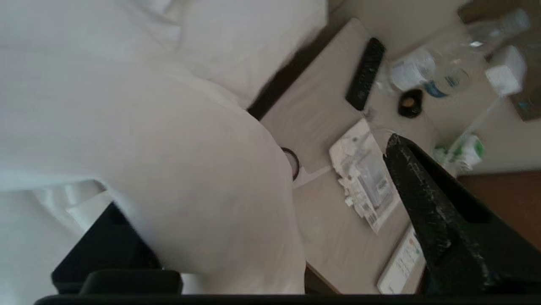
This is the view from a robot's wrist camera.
- Is the black remote at 365,74 small enough across to fit a 8 cm opening? (yes/no)
- yes
